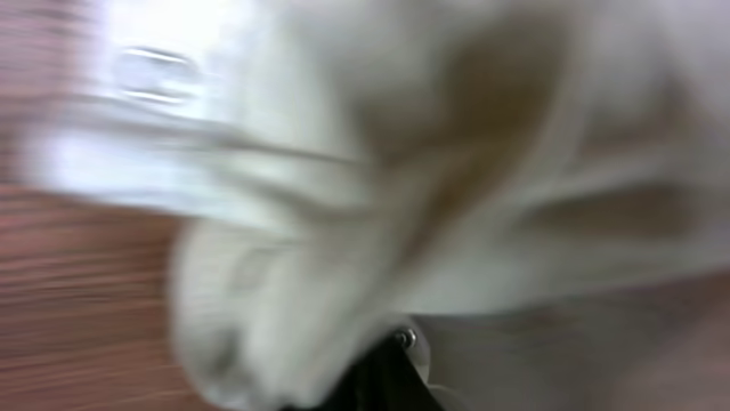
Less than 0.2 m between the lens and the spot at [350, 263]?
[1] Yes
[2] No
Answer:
1
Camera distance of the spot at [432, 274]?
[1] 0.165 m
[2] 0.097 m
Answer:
2
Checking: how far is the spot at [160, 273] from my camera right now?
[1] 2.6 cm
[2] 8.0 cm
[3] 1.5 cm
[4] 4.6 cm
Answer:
2
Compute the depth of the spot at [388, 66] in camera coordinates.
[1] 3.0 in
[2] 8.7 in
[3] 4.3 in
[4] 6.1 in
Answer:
1
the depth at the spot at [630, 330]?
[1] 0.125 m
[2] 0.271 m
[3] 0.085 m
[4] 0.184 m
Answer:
1
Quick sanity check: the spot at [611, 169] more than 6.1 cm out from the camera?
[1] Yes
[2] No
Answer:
1
